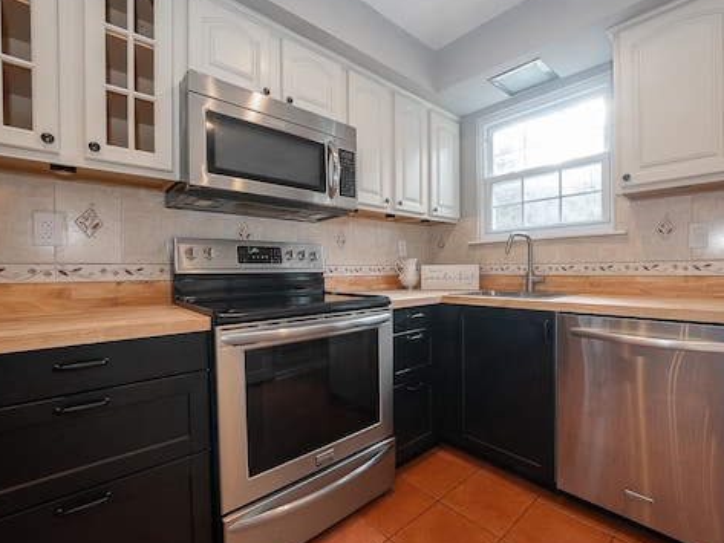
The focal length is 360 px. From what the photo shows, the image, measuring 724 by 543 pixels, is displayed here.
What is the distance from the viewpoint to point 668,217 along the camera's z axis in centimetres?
171

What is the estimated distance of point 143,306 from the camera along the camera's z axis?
1.61m

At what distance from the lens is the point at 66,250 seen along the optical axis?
153 cm

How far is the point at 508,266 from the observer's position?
241 cm

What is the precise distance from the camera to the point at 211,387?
3.99 ft

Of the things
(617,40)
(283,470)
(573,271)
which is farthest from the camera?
(573,271)

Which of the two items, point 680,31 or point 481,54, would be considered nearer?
point 680,31

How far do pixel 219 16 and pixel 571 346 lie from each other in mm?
2051

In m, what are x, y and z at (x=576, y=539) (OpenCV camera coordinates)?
(0.84, 1.05, 1.29)

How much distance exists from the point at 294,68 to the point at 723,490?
7.99 ft

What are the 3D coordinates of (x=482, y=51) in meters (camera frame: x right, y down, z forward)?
(0.74, -1.32, 2.11)

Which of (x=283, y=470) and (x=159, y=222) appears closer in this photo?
(x=283, y=470)

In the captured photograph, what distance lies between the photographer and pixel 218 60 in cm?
160

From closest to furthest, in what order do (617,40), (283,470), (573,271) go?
1. (283,470)
2. (617,40)
3. (573,271)

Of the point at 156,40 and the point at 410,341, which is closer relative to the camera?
the point at 156,40

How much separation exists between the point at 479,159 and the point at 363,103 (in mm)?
1049

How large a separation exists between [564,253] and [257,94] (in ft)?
6.20

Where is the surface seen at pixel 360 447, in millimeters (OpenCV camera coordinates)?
(4, 774, 1552)

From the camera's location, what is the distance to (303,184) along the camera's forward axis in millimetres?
1727

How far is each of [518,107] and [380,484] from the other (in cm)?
247

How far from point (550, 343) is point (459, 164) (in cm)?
172

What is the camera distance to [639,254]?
1806 mm

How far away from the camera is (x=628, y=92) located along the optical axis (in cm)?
160
